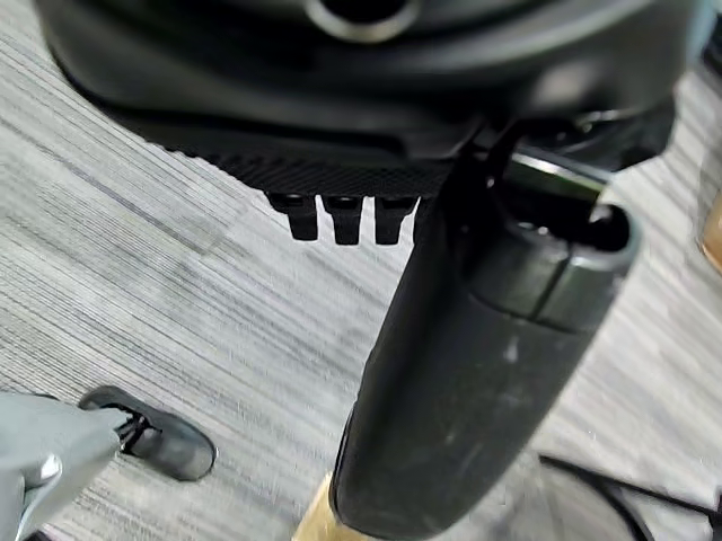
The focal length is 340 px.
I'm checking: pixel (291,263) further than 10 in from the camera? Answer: Yes.
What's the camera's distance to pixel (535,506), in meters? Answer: About 0.624 m.
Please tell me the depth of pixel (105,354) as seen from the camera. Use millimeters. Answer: About 479 mm.
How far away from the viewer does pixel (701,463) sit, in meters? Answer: About 0.779 m.
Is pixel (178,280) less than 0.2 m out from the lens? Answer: No.
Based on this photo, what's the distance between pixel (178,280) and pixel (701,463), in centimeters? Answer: About 115.2 cm.
